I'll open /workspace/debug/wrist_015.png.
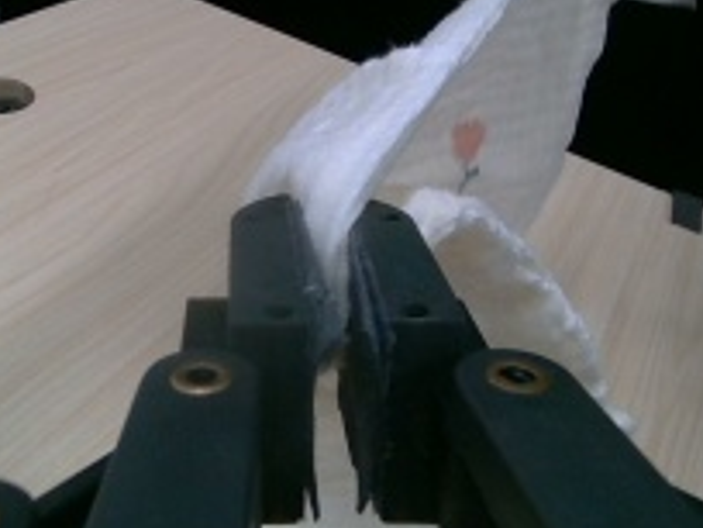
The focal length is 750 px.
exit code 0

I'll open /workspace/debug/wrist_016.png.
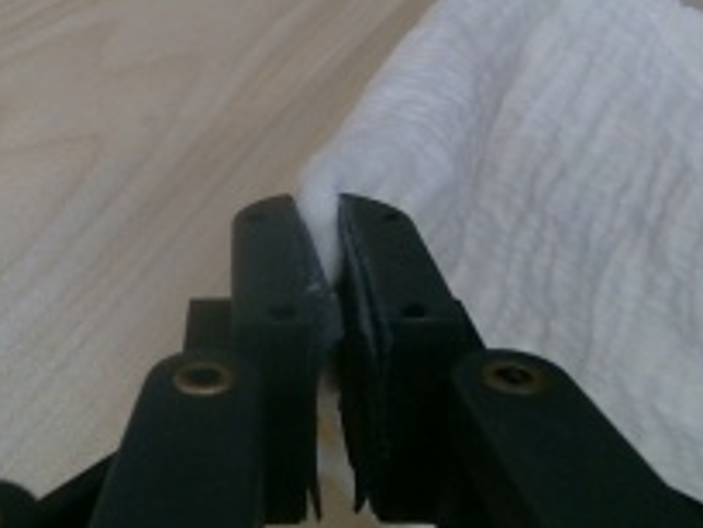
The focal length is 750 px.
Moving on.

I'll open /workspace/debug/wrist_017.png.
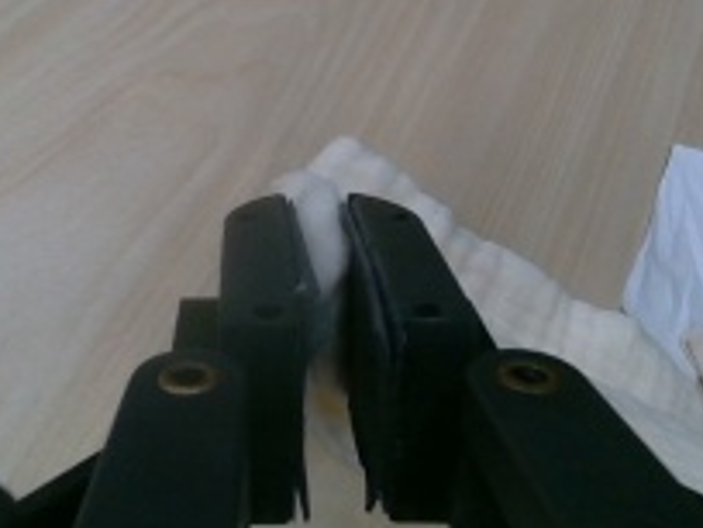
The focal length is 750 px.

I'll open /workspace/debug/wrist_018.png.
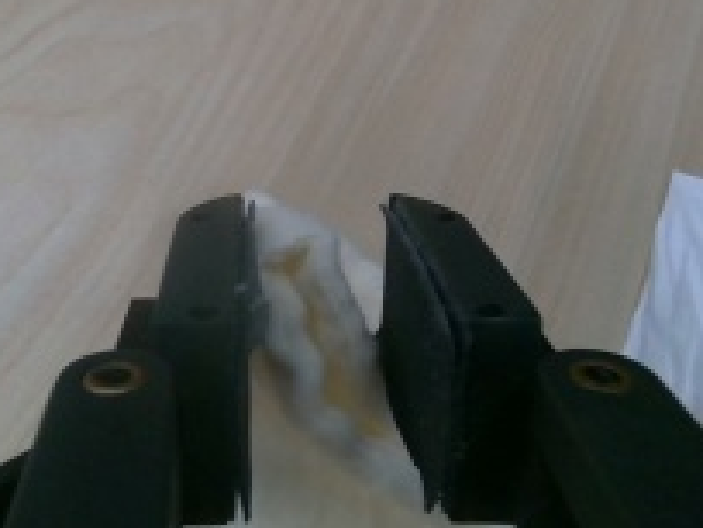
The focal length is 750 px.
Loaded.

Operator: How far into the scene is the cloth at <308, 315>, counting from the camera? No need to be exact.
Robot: approx. 10 centimetres
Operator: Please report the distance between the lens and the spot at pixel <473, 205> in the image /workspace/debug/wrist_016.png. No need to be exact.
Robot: approx. 20 centimetres
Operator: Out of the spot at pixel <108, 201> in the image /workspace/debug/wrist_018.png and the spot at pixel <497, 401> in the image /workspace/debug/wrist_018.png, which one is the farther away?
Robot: the spot at pixel <108, 201> in the image /workspace/debug/wrist_018.png
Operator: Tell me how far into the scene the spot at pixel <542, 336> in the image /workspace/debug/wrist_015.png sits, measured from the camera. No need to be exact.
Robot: approx. 16 centimetres
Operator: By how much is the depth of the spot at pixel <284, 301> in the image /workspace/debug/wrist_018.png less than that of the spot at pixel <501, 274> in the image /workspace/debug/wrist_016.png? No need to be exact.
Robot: 9 centimetres
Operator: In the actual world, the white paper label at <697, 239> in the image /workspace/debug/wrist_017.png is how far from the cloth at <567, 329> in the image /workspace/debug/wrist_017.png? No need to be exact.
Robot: approx. 8 centimetres
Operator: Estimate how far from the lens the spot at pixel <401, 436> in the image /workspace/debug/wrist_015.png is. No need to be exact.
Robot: approx. 8 centimetres
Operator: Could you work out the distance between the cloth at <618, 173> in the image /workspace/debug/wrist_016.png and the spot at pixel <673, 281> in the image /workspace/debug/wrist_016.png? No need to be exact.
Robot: approx. 3 centimetres
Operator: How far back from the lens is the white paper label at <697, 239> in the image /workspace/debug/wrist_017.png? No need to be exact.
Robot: approx. 26 centimetres
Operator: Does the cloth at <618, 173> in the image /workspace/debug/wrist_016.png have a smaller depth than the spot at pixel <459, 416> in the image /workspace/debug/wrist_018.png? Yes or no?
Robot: no
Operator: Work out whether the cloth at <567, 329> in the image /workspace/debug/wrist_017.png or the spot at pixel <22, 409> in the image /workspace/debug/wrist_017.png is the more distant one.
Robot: the cloth at <567, 329> in the image /workspace/debug/wrist_017.png
